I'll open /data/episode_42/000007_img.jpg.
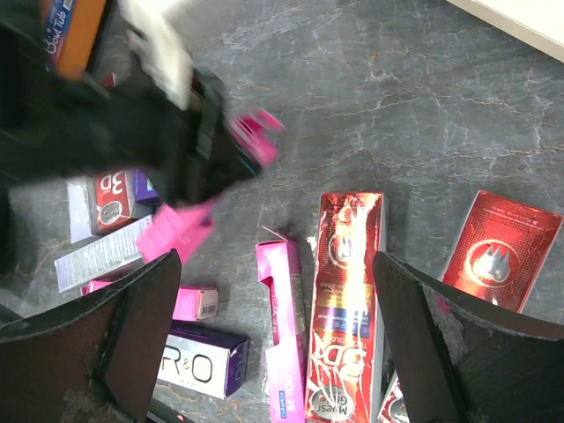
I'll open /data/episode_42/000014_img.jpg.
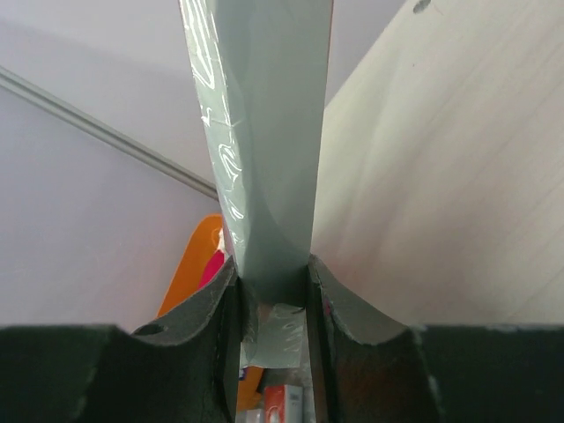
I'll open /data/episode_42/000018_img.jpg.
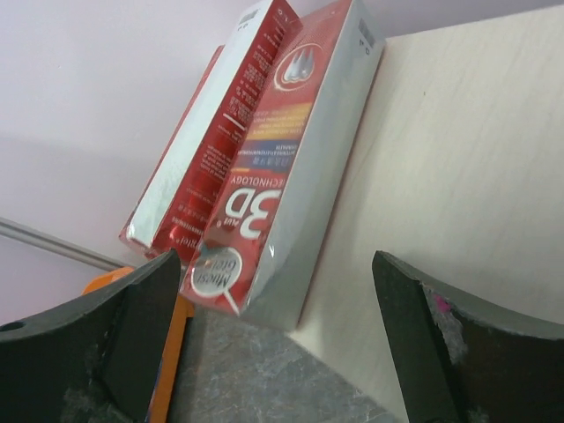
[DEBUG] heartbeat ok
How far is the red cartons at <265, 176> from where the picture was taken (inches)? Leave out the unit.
7.2
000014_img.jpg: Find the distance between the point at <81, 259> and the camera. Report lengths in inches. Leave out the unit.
29.1
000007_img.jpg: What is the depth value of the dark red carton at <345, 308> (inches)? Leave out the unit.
11.4
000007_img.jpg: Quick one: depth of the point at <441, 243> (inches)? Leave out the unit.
11.9
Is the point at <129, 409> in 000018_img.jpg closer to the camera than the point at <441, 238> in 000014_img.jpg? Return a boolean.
true
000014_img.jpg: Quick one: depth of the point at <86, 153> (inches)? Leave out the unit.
29.2
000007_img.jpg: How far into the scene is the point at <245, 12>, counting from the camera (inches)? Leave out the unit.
16.5
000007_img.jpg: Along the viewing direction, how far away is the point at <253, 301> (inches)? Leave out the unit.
14.3
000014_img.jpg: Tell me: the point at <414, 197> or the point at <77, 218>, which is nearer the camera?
point at <414, 197>
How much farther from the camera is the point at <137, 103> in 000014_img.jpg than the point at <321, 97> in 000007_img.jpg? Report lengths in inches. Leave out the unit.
8.9
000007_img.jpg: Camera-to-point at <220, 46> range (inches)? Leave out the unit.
16.8
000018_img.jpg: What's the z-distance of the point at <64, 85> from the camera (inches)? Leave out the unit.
17.5
